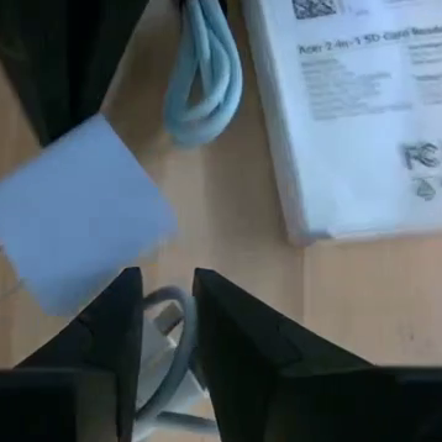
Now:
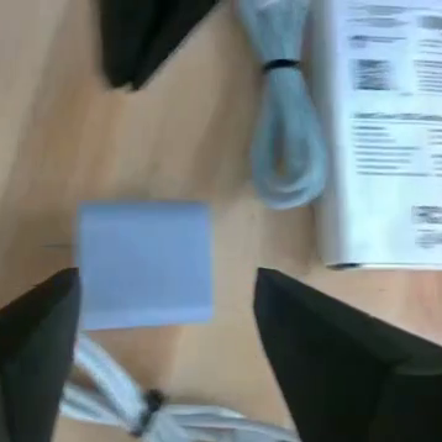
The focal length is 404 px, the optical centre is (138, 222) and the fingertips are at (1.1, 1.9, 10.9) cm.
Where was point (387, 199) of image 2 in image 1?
[357, 145]
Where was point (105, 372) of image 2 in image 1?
out of view
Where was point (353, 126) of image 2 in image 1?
[300, 63]
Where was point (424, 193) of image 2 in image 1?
[410, 128]
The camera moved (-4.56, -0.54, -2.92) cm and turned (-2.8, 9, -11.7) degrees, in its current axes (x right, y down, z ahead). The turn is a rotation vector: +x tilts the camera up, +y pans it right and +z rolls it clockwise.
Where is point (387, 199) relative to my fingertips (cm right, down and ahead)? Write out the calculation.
In image 1: (357, 145)
Lens distortion: small
Without the rotation = (357, 145) rotated by (2.8, -9, 11.7) degrees = (294, 168)
Disparity in x = 294 - 387 = -93 px
Pixels from centre = 294 - 138 = 156 px
Depth = (focal length · move right - pixels from centre · move ahead) / disparity = (404 · (-4.56) - 156 · (-2.92)) / (-93) = (-1842.24 - (-455.52)) / (-93) = -1386.72 / (-93) = 14.9 cm
Right of the camera = (x - centre x) · depth / focal length = (387 - 138) · 14.9 / 404 = 9.2 cm
Down from the camera = (y - centre y) · depth / focal length = (199 - 222) · 14.9 / 404 = -0.8 cm
Offset = (right, down, depth) - fingertips = (9.2, -0.8, 14.9) - (1.1, 1.9, 10.9) = (8.1, -2.7, 4.0) cm
Would closing now pinch that exact spot? no
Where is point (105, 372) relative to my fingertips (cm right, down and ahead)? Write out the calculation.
In image 1: out of view, so can't triangulate
Depth ≈ 12.8 cm
Right of the camera = (x - centre x) · depth / focal length = (105 - 138) · 12.8 / 404 = -1.0 cm
Down from the camera = (y - centre y) · depth / focal length = (372 - 222) · 12.8 / 404 = 4.8 cm
Offset = (right, down, depth) - fingertips = (-1.0, 4.8, 12.8) - (1.1, 1.9, 10.9) = (-2.1, 2.9, 1.9) cm
Would closing now pinch that exact spot? no
